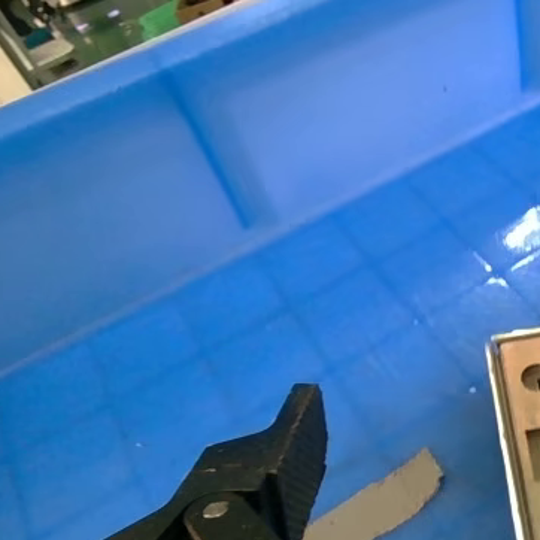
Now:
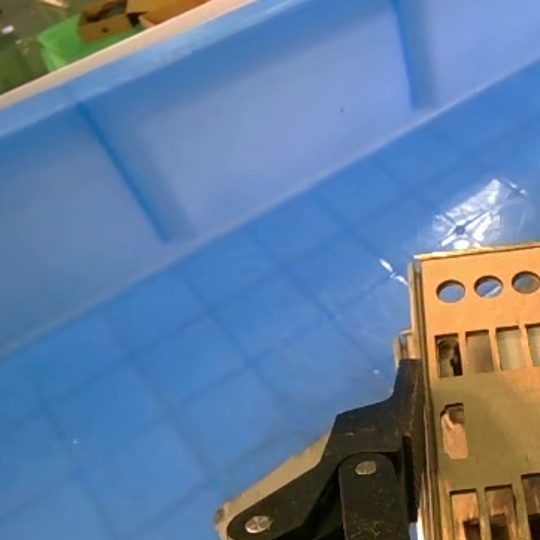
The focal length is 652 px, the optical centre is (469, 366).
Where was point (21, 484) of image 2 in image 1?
[78, 488]
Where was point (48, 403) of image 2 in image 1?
[112, 399]
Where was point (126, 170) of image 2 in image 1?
[208, 148]
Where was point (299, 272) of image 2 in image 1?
[387, 269]
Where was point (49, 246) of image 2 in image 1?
[123, 229]
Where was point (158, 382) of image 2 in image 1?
[229, 384]
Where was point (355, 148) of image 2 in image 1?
[455, 133]
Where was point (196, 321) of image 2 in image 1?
[273, 318]
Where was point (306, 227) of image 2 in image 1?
[397, 219]
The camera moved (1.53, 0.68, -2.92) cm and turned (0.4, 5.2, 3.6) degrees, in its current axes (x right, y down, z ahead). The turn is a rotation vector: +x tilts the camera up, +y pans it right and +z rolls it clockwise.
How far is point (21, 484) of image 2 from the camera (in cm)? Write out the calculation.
Same point in image 1: (78, 488)
Lens distortion: too large to triangulate
Depth: about 20.6 cm
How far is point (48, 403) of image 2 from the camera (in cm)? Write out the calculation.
Same point in image 1: (112, 399)
Lens distortion: small
With the camera's turn undone = (112, 399) rotated by (-0.4, -5.2, -3.6) degrees = (34, 431)
Shift in y = 431 - 403 = 28 px
Pixels from centre = 431 - 366 = 65 px
Depth = (focal length * move down - pixels from centre * move ahead) / shift = (652 * 0.68 - 65 * (-2.92)) / 28 = (443.36 - (-189.8)) / 28 = 633.16 / 28 = 22.6 cm
